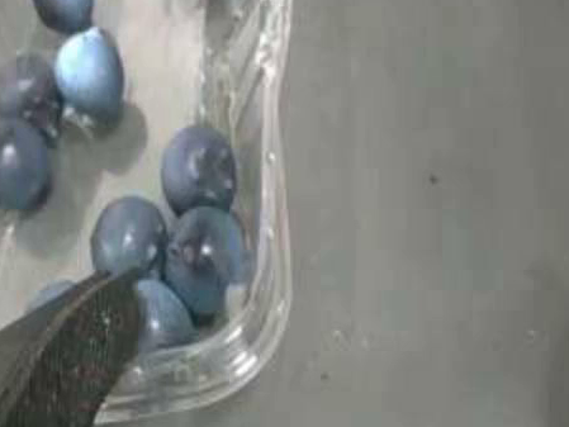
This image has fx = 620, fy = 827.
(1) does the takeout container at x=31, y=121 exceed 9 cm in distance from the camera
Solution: yes
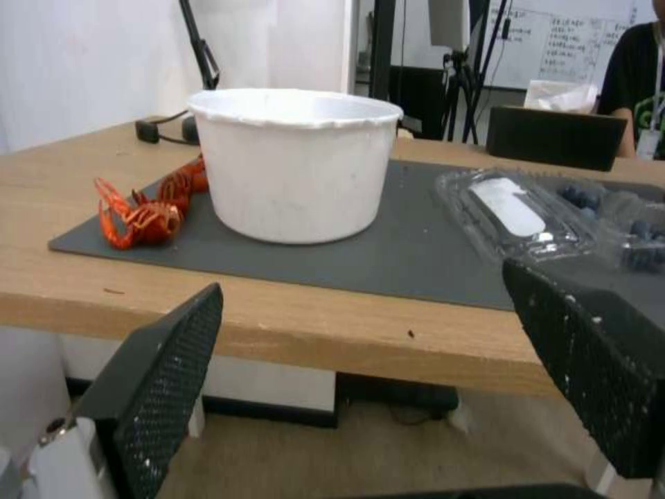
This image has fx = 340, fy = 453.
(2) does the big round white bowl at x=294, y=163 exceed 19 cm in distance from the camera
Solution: yes
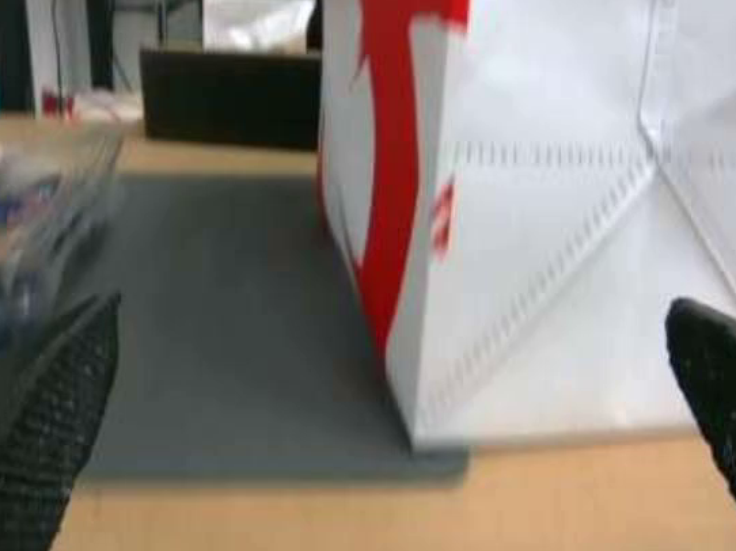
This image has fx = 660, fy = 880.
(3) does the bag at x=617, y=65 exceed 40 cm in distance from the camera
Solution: no
